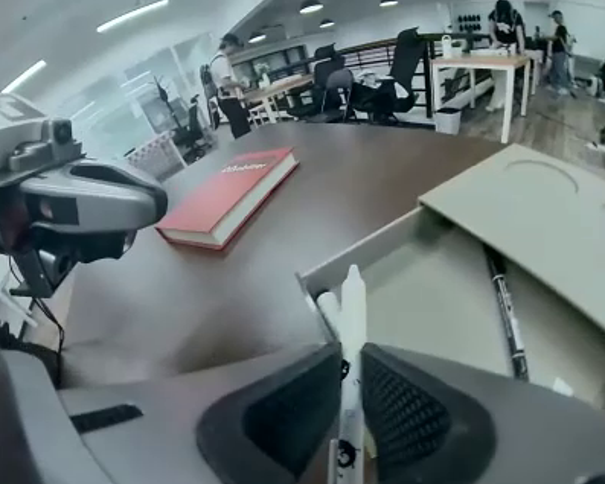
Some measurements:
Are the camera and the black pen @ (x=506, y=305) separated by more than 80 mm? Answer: yep
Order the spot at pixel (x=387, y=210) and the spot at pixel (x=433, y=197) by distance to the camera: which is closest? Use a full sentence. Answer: Of the spot at pixel (x=387, y=210) and the spot at pixel (x=433, y=197), nearest the camera position is the spot at pixel (x=433, y=197).
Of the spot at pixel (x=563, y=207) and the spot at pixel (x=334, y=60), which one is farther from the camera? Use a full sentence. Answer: Of the two, the spot at pixel (x=334, y=60) and the spot at pixel (x=563, y=207), the farther is the spot at pixel (x=334, y=60).
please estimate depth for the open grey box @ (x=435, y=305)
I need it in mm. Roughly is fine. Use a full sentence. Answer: The open grey box @ (x=435, y=305) has a depth from the camera of 159 mm.
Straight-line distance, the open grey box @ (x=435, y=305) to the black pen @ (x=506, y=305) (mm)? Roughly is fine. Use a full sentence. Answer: As the crow flies, the open grey box @ (x=435, y=305) to the black pen @ (x=506, y=305) is 55 mm.
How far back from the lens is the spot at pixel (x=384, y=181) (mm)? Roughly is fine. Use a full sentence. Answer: The photo places the spot at pixel (x=384, y=181) at a depth of 313 mm.
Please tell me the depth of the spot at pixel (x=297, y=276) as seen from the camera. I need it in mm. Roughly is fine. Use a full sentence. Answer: By my estimate, the spot at pixel (x=297, y=276) is 190 mm from the camera.
